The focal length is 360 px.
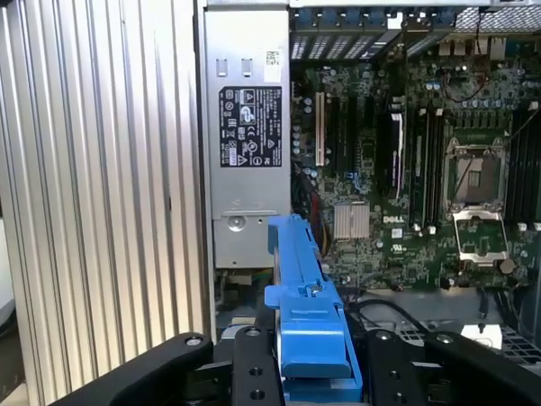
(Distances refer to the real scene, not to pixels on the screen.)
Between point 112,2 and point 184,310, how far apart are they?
0.420 meters

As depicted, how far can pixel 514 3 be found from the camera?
0.280 m

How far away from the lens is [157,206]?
49.8 cm

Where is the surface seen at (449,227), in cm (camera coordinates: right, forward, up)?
(23.5, 46.5, -3.2)

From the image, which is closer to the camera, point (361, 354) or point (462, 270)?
point (361, 354)

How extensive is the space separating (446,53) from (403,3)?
17.4 cm

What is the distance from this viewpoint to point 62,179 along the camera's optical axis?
0.490m

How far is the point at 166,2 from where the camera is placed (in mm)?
440

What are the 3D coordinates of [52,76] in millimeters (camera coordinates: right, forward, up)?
(-287, 465, 166)

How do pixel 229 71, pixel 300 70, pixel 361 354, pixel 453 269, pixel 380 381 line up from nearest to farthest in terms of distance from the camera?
pixel 380 381, pixel 361 354, pixel 229 71, pixel 300 70, pixel 453 269

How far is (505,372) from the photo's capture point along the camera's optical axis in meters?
0.090

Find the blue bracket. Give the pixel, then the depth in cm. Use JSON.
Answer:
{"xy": [308, 310], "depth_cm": 11.6}

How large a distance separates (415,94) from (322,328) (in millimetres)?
409

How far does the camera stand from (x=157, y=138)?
483mm

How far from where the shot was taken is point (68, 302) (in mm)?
510

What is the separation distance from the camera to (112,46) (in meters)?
0.454

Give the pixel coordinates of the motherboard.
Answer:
(408, 162)

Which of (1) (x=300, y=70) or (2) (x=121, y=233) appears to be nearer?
(1) (x=300, y=70)

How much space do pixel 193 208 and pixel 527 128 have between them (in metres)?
0.447
